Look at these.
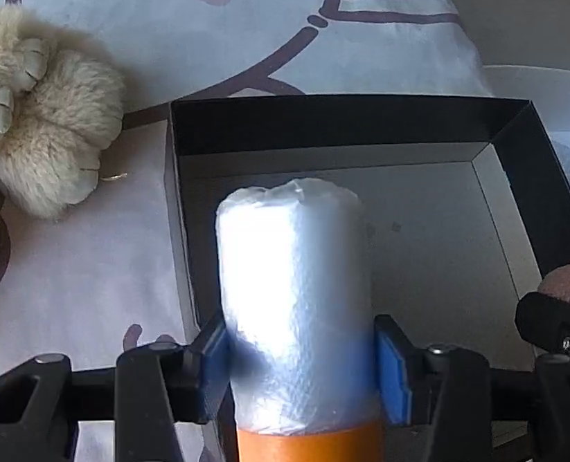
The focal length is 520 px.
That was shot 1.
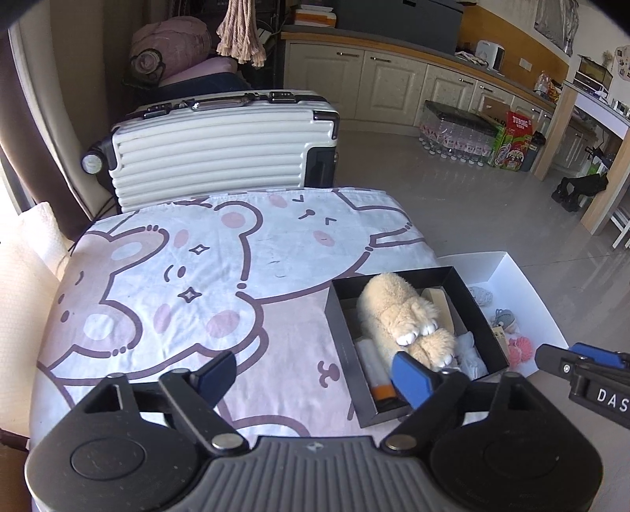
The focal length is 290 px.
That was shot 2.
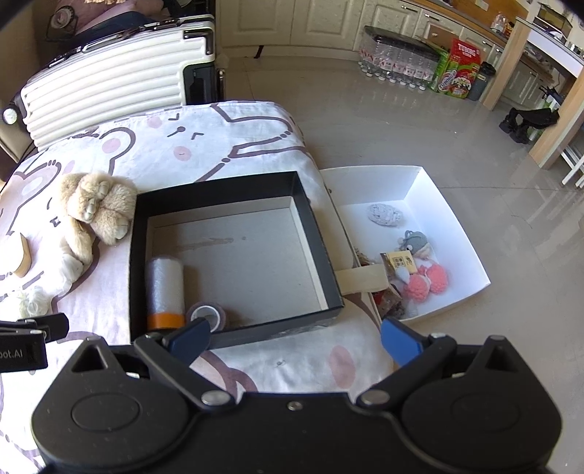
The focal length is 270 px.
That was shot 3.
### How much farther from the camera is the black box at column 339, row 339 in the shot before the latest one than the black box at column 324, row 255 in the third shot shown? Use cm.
9.0 cm.

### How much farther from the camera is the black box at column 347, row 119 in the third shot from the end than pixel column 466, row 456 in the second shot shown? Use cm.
20.0 cm.

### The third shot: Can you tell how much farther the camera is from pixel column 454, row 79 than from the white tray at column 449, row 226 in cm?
Roughly 59.2 cm.

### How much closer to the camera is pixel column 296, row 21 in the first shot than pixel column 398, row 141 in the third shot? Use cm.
48.2 cm.

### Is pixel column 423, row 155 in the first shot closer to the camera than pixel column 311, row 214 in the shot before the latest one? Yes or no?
Yes.

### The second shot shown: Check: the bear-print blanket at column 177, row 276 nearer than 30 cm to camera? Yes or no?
No.

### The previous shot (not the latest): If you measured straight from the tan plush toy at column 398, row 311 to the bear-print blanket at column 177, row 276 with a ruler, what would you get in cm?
Roughly 34.0 cm.

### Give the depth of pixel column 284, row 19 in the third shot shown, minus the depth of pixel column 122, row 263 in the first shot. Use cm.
69.7 cm.

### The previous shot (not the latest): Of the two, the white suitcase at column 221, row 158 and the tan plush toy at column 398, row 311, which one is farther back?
The white suitcase.

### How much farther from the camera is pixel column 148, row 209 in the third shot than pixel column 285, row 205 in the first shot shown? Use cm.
17.1 cm.

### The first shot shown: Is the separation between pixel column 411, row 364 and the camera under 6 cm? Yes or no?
No.

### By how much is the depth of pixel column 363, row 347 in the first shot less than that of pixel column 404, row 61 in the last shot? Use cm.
87.0 cm.

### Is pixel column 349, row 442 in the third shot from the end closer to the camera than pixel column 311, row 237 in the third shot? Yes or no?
Yes.

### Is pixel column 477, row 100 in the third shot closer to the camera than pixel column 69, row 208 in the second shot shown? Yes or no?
No.

